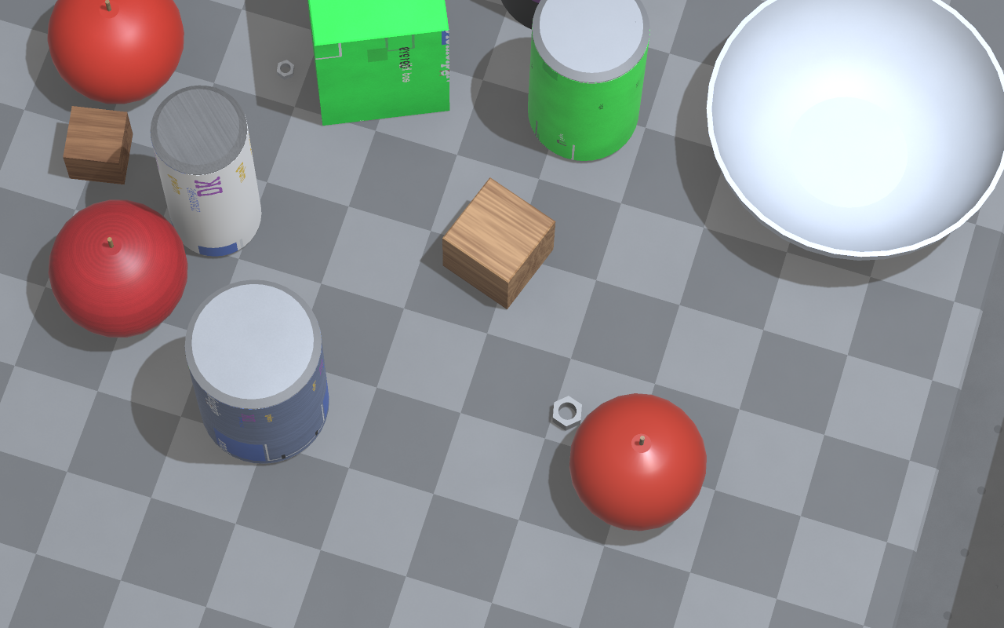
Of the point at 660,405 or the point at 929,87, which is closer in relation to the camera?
the point at 660,405

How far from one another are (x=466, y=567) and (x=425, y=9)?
0.315 metres

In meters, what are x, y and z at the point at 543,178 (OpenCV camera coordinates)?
(0.024, -0.080, 1.799)

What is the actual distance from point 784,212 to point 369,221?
9.59 inches

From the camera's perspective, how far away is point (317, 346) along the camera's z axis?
5.406 ft

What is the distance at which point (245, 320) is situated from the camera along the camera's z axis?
5.414ft

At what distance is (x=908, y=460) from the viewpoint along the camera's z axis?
1.743m

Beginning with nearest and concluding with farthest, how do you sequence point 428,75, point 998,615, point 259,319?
point 259,319 → point 428,75 → point 998,615

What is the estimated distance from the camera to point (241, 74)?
5.969 feet

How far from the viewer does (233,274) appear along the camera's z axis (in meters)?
1.776

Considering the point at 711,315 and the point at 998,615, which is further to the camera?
the point at 998,615

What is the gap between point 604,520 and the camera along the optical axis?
169.4cm

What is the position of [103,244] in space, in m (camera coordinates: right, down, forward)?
(-0.223, -0.039, 1.704)

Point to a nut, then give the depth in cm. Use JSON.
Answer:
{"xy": [568, 403], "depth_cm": 174.6}

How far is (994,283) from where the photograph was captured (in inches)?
99.16

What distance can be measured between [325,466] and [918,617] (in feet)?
2.703

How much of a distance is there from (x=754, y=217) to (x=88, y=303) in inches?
15.01

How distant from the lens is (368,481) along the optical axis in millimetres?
1735

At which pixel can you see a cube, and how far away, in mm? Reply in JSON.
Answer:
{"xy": [98, 145], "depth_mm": 1767}
